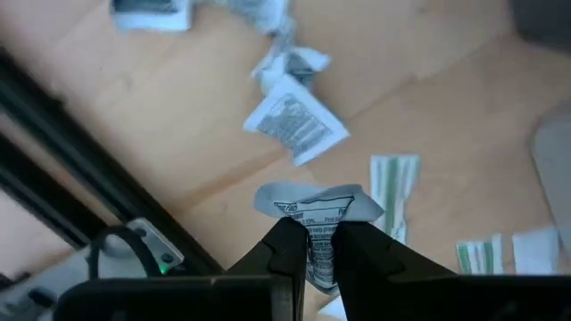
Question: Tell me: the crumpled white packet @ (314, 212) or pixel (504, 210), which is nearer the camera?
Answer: The crumpled white packet @ (314, 212).

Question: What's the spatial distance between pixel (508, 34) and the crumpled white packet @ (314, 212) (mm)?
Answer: Approx. 168 mm.

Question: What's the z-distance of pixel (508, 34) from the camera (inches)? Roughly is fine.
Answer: Approx. 6 in.

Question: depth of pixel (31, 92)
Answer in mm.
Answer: Approx. 179 mm.

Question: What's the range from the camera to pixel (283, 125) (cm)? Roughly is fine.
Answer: Approx. 18 cm.

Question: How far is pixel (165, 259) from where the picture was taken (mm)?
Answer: Approx. 224 mm.

